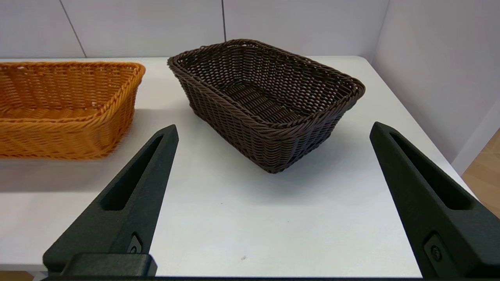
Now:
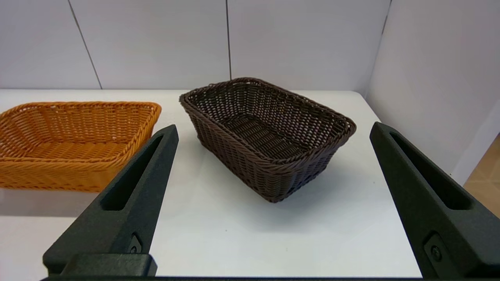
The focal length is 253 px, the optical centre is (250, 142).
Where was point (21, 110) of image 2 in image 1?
out of view
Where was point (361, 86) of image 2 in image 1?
[366, 50]
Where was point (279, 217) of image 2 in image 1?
[279, 188]
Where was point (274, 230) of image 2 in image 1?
[273, 202]
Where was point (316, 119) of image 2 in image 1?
[320, 82]
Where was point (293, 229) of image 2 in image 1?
[295, 201]
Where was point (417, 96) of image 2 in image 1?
[431, 57]
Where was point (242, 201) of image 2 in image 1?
[239, 172]
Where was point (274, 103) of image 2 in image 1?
[273, 67]
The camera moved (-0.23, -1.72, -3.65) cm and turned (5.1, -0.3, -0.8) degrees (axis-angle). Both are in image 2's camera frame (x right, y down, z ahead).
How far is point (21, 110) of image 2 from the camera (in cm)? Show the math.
Same point in image 1: out of view, so can't triangulate
Depth by eye ~ 48.4 cm
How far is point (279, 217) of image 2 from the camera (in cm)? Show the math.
Same point in image 1: (279, 188)
Lens distortion: small
With the camera's turn undone = (279, 188) rotated by (-5.1, 0.3, 0.8) degrees = (280, 212)
Shift in y = 212 - 217 = -5 px, too small to triangulate
Depth by eye ~ 36.0 cm
